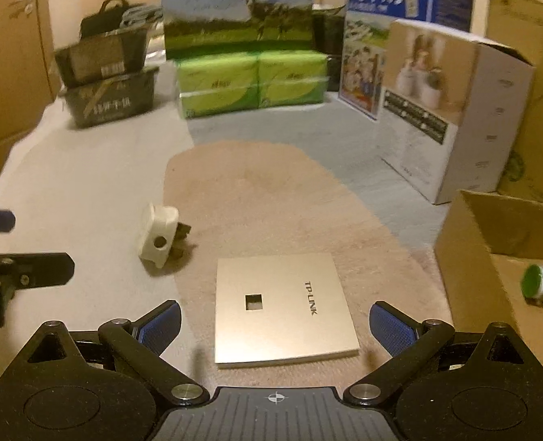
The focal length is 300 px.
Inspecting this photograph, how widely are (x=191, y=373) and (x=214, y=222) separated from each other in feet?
0.458

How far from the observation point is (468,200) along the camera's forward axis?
0.205 m

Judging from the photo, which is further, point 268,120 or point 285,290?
point 268,120

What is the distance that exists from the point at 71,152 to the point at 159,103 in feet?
0.714

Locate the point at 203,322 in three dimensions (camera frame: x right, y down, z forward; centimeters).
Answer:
(-4.5, 6.8, 19.2)

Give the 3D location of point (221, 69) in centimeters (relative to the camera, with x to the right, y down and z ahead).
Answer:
(-7.9, -24.0, 43.6)

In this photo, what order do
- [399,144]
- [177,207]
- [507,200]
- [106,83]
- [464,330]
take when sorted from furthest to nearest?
[106,83], [399,144], [177,207], [507,200], [464,330]

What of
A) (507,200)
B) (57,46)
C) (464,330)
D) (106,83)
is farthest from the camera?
(57,46)

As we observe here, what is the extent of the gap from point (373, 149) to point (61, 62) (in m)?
0.548

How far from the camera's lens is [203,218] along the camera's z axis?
27.5 cm

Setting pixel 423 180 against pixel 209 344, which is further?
pixel 423 180

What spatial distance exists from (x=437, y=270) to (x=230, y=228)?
0.597 ft

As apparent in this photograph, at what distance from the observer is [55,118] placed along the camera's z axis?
56.5 cm

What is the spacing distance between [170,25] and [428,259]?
506mm

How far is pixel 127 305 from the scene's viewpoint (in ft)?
0.652

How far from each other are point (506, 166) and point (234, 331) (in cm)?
37.8

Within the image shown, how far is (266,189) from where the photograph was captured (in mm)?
310

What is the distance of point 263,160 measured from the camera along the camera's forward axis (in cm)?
35.9

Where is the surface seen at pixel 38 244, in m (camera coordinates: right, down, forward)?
(-0.239, 0.022, 0.243)

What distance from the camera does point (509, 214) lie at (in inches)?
8.10

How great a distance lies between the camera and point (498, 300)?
0.425 feet

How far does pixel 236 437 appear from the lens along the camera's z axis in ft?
0.141

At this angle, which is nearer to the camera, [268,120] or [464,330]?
[464,330]
